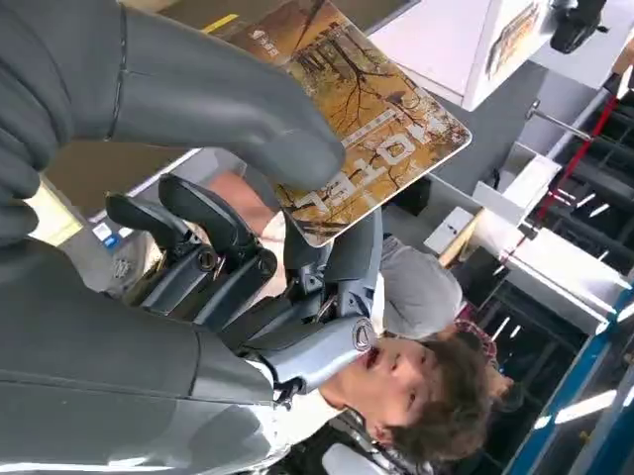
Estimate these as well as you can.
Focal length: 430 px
Looking at this photo, what's the depth of the surface at (591, 284)? In meters, please. Digits only.
4.75

What's the z-distance of the surface at (624, 191) from the camera? In meters, please. Digits only.
4.99

what depth is the surface at (622, 219) at
In meters, please. Digits only.
5.07

Does the camera see the surface at (469, 260) at a greater distance than the surface at (586, 207)?
no

Which one is more in the foreground, the surface at (416, 194) or the surface at (549, 318)?
surface at (416, 194)

